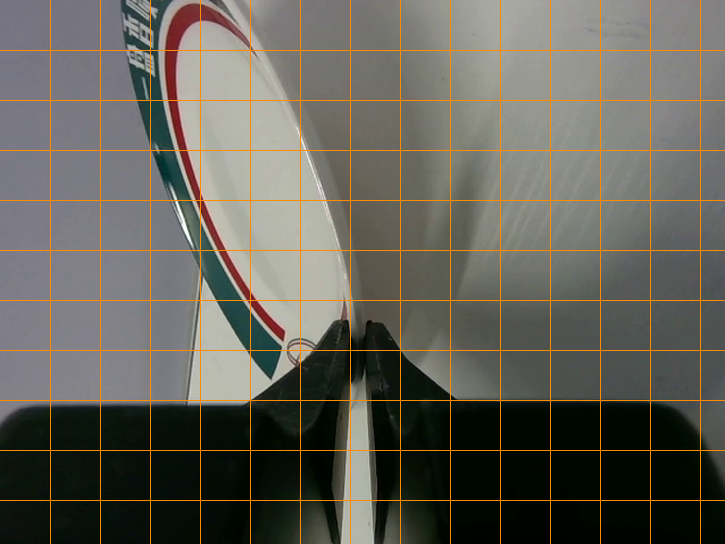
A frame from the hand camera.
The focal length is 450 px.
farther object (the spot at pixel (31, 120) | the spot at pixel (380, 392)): the spot at pixel (31, 120)
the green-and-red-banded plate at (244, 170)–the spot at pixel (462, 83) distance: 10.6 cm
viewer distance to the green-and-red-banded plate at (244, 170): 20.2 cm
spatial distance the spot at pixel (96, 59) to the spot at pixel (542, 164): 27.6 cm
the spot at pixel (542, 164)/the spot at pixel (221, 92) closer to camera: the spot at pixel (542, 164)
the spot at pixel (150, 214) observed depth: 34.1 cm
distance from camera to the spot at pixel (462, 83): 14.1 cm
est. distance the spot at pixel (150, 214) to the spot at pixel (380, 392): 30.6 cm
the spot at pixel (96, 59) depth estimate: 27.0 cm
